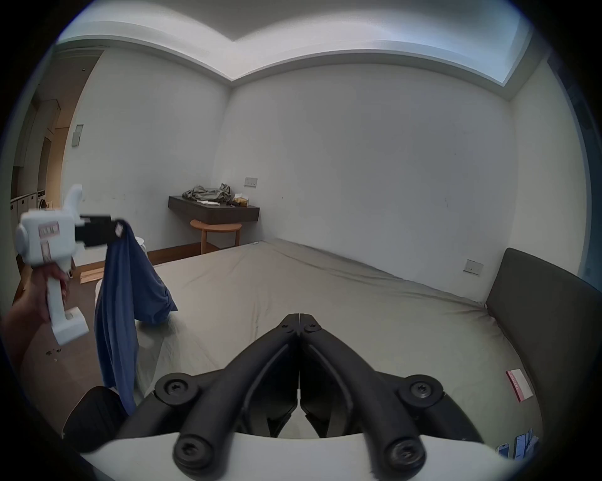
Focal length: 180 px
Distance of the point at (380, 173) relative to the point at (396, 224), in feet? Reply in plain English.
The distance is about 1.3 feet.
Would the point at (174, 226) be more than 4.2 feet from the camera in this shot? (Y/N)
Y
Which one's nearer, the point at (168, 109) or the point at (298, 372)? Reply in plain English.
The point at (298, 372) sits closer.
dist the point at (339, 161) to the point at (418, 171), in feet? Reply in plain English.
Approximately 2.1 feet.
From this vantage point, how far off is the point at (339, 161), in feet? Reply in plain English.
4.4 feet.
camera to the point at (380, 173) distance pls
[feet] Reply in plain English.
The depth is 4.0 feet.
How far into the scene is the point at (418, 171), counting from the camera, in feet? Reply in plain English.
3.5 feet, roughly.
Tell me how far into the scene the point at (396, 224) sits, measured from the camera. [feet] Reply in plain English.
I'd say 4.0 feet.
